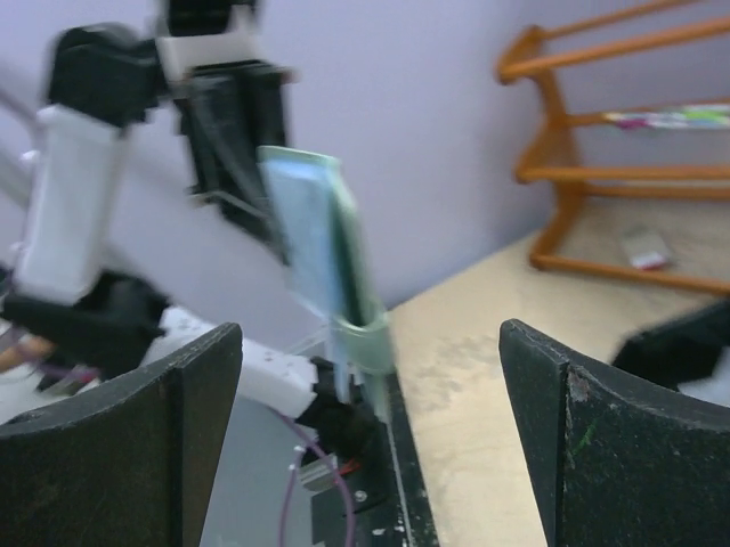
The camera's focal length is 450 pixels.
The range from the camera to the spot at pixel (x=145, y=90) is 0.318 meters.
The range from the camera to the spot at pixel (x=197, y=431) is 0.112 meters.
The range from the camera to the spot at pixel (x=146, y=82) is 0.314 meters.
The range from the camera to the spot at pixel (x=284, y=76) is 0.296 meters.
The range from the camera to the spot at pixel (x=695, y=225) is 0.616 meters.
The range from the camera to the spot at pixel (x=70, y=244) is 0.390 meters.
